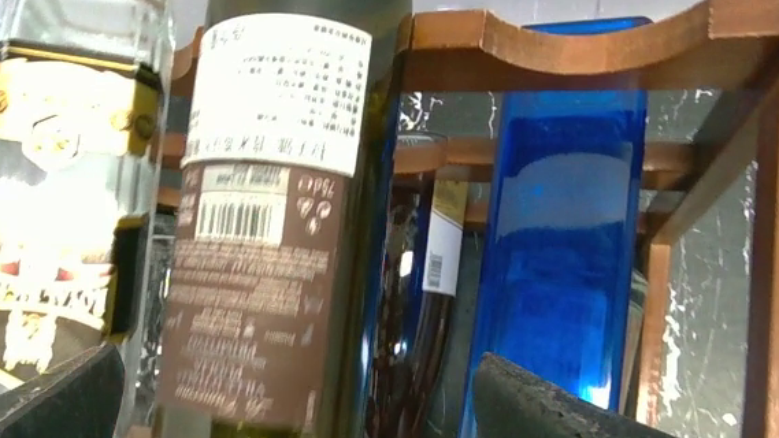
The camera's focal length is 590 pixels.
1. Which way should a virtual pan shift the view, right or left, so that the wine rack near (759, 45) drifts toward the edge?
left
2. The bottle near (271, 308) would fall on which page of a book spread, right or left, if the image is printed as-is?
left
3. Scanning the photo from its left edge to its right, does the centre come after or before the wine rack near (759, 45)?
before
